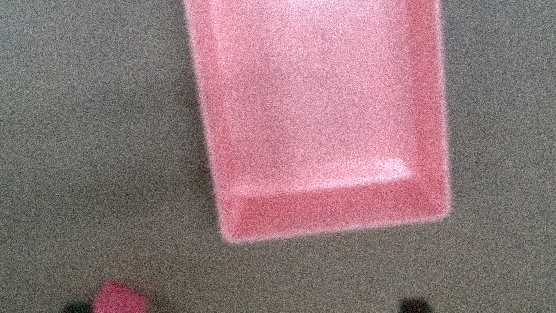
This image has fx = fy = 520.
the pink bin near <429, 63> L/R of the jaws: Right
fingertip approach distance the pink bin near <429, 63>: 37.9 cm
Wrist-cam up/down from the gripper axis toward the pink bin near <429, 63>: Up
